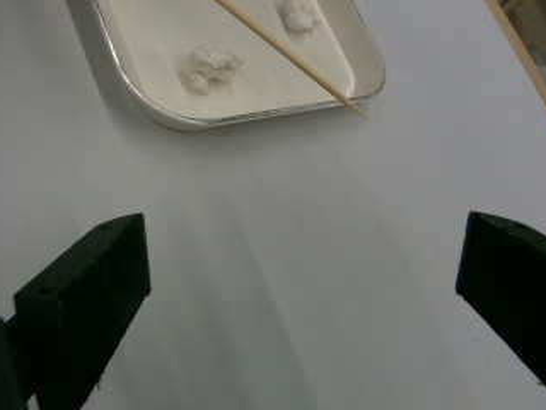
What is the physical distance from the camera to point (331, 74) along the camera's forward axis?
21.5 cm

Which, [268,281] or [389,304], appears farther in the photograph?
[389,304]

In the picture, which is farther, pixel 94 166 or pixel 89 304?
pixel 94 166

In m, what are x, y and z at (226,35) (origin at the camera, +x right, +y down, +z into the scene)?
(-0.024, -0.087, 0.189)

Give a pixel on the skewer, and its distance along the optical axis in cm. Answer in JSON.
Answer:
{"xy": [292, 58], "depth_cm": 20.5}

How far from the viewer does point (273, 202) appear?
0.169 metres

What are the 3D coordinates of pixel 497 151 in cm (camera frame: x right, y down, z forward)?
(16.7, -4.0, 27.6)

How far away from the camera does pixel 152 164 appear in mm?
149

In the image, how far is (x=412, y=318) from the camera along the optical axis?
181mm

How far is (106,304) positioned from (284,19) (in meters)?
0.194

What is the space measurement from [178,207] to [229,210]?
0.022 metres

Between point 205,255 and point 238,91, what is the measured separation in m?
0.083

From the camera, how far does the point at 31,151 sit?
0.425 feet

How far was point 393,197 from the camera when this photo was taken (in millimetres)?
206

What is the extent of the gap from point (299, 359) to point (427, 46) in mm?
250

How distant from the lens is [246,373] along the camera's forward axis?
5.36 inches

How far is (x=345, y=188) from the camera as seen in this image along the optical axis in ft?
0.631

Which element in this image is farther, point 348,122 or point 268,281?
point 348,122

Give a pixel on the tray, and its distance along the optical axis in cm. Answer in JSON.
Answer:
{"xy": [164, 117], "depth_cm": 14.1}
